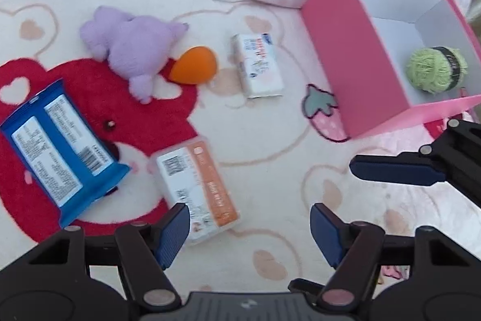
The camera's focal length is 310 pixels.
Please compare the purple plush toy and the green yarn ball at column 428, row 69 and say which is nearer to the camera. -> The purple plush toy
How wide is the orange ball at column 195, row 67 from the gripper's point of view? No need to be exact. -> 47 millimeters
